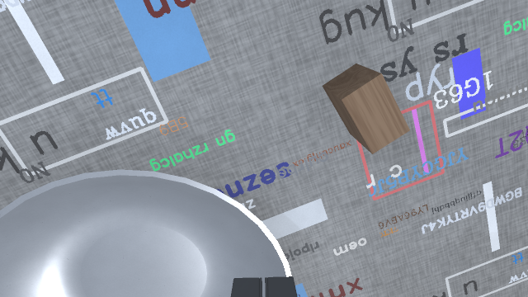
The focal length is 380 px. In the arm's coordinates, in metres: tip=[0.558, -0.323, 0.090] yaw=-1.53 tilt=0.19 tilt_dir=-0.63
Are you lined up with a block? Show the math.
Block: at (366, 107)
Going straight down, the gripper lands at: (235, 150)
Offset right in the image ≈ 0.066 m
Offset up in the image ≈ 0.032 m
Image right, in the arm's axes = (cos(yaw), sin(yaw)) = (cos(-1.53), sin(-1.53)) = (0.041, -0.999)
Image up, in the arm's axes = (-sin(yaw), cos(yaw)) = (0.999, 0.041)
Move = offset right × image right + offset up × image up = 0.066 × (0.041, -0.999) + 0.032 × (0.999, 0.041) = (0.035, -0.065) m
Goal = tip + move = (0.558, -0.323) + (0.035, -0.065) = (0.593, -0.388) m
Length of the move = √(0.035² + (-0.065)²) = 0.074 m
Lined up (within 0.02 m)? 0.074 ≥ 0.02, so no
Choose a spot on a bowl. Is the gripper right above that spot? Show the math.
Bowl: at (132, 239)
Going straight down, the gripper lands at: (235, 150)
Offset right in the image ≈ -0.068 m
Offset up in the image ≈ -0.053 m
Image right, in the arm's axes = (cos(yaw), sin(yaw)) = (cos(-1.53), sin(-1.53)) = (0.041, -0.999)
Image up, in the arm's axes = (-sin(yaw), cos(yaw)) = (0.999, 0.041)
Move = offset right × image right + offset up × image up = -0.068 × (0.041, -0.999) + (-0.053) × (0.999, 0.041) = (-0.056, 0.066) m
Goal = tip + move = (0.558, -0.323) + (-0.056, 0.066) = (0.502, -0.257) m
Length of the move = √((-0.056)² + 0.066²) = 0.087 m
Lined up (within 0.02 m)? 0.087 ≥ 0.02, so no
